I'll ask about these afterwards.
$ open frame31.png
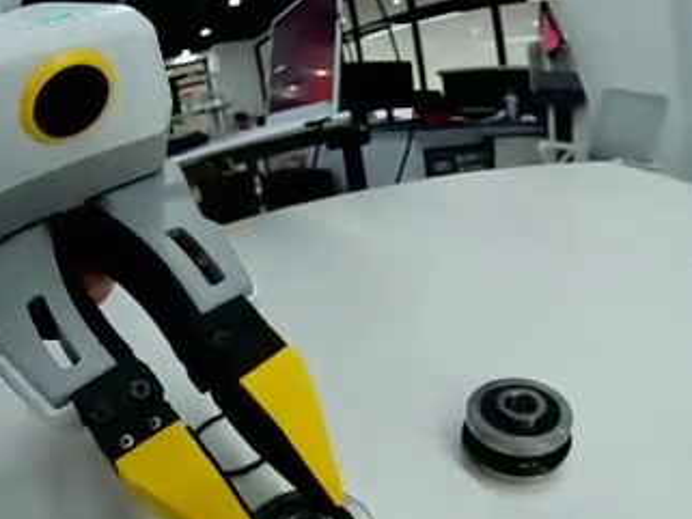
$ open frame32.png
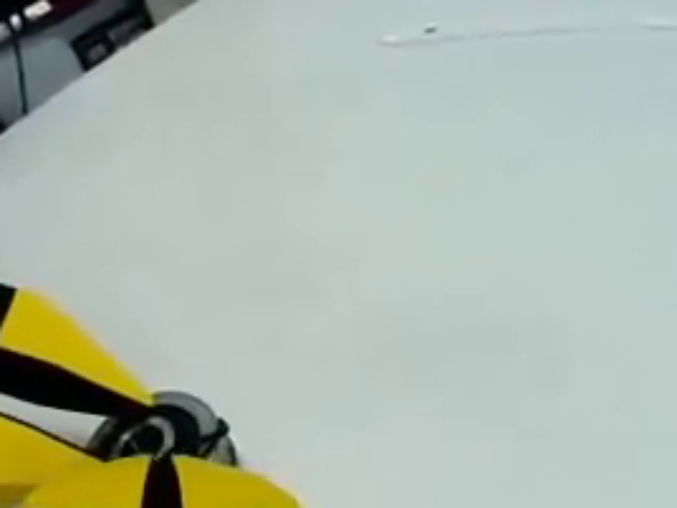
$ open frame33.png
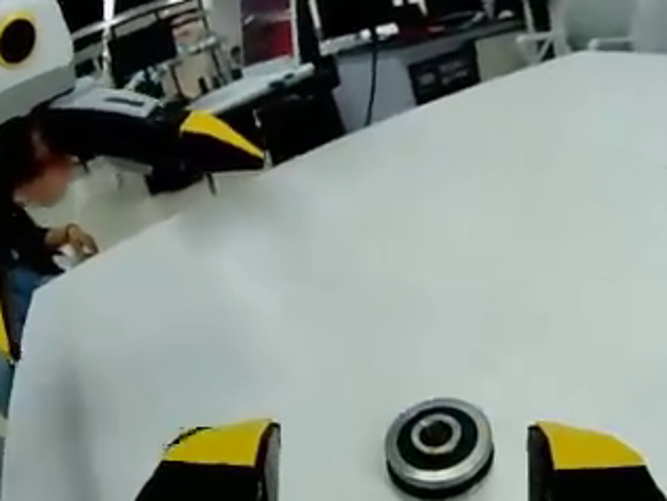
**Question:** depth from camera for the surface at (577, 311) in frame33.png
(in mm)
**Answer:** 215

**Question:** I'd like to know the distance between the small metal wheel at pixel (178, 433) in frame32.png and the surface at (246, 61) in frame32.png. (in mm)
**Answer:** 383

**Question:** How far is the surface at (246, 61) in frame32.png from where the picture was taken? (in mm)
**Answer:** 444

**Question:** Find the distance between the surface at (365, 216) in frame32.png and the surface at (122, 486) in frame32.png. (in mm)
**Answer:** 160

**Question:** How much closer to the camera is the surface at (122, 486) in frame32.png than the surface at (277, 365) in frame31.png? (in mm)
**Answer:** 42

